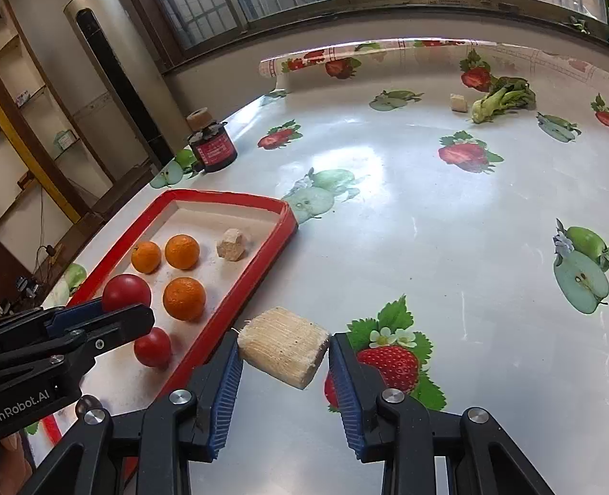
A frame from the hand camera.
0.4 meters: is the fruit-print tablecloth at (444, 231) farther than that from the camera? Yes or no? No
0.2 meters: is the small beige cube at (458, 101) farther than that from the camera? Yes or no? Yes
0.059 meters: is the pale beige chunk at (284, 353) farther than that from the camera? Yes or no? Yes
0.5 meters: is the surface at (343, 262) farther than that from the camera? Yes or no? No
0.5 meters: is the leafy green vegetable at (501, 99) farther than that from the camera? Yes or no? No
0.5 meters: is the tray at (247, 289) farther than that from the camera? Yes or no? No
